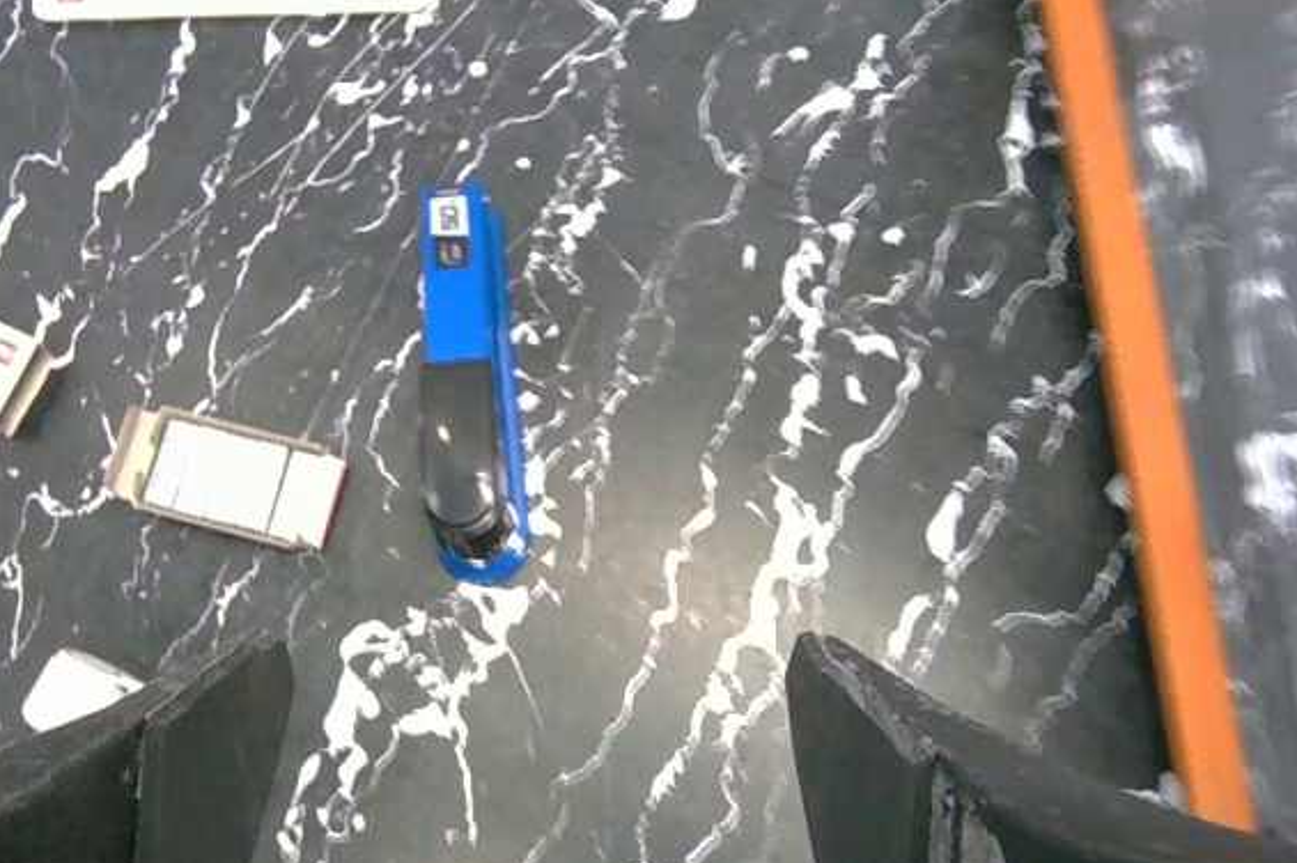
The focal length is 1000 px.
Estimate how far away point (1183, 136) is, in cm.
40.5
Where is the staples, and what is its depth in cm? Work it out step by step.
Pixel: (233, 476)
Edge pixels: (118, 450), (337, 505)
Size in the image = √((337 − 118)² + (505 − 450)²) = 226 px
True size ≈ 9.2 cm
Distance from the camera = focal length × true size / size in the image = 1000 × 9.2 / 226 = 40.7 cm
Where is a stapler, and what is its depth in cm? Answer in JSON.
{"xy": [471, 379], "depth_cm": 34.0}
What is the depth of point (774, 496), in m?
0.388
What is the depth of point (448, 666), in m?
0.382
